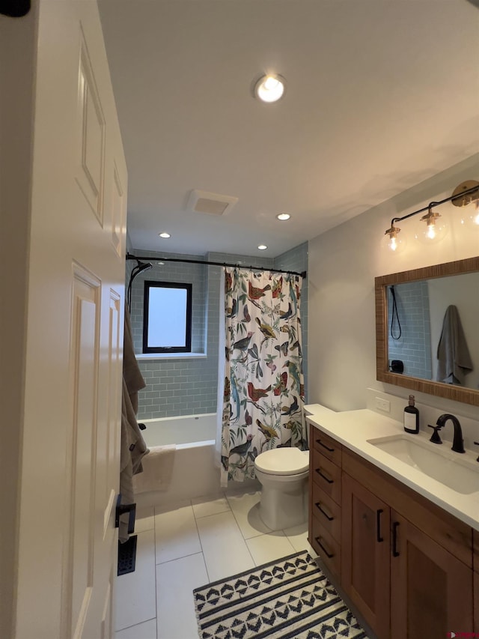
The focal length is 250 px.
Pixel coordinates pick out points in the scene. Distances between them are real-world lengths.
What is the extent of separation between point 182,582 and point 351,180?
260 centimetres

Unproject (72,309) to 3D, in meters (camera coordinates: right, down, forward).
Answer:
(-0.26, -0.02, 0.38)

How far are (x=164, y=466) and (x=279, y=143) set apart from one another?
2369mm

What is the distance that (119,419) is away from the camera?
0.85 meters

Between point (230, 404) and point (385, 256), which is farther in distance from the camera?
point (230, 404)

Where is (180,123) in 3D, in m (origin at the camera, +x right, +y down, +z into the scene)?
(-0.27, -0.89, 1.13)

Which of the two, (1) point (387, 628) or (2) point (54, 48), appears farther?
(1) point (387, 628)

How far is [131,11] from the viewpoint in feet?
2.39

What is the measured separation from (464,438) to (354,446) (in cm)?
55

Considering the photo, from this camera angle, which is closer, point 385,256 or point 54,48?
point 54,48

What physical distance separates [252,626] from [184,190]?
2.47m

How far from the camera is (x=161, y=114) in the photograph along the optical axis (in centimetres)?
108

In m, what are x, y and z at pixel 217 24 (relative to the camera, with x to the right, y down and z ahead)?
(-0.07, -0.91, 0.76)

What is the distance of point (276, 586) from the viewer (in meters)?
1.42

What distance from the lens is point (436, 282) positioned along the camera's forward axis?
56.2 inches

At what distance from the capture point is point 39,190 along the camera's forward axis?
0.85 feet

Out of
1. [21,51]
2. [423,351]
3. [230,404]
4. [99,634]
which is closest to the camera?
[21,51]

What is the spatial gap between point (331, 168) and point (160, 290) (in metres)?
2.47

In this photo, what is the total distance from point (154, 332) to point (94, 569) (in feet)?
9.35

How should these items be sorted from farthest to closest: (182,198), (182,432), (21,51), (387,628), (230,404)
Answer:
(182,432) → (230,404) → (182,198) → (387,628) → (21,51)

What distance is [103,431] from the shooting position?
62 centimetres

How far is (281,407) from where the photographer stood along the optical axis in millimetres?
2273

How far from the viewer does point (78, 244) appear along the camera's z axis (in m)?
0.39
